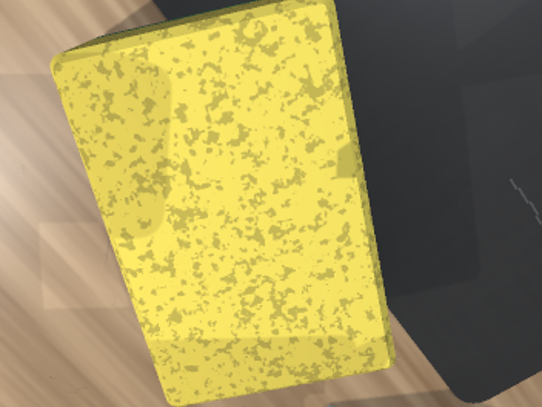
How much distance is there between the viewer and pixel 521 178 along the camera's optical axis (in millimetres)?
180

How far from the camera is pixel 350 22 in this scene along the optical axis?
164mm

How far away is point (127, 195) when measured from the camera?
5.63 inches

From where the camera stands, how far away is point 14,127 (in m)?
0.177

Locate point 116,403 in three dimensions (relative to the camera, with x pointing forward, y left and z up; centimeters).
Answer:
(21.3, 5.4, -7.0)

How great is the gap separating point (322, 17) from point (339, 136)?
0.026m

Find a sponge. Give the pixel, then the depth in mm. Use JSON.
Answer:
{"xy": [234, 195], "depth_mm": 143}

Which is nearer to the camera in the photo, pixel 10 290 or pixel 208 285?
pixel 208 285

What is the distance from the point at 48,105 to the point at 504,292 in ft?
0.496

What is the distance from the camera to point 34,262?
19.3 centimetres

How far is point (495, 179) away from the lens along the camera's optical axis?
0.180m

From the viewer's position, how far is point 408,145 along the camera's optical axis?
17.7cm

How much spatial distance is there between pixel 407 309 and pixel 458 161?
5.1 cm

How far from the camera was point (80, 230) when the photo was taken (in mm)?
189

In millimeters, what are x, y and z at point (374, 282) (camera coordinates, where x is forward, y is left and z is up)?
(152, -26, -20)

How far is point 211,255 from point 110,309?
67mm
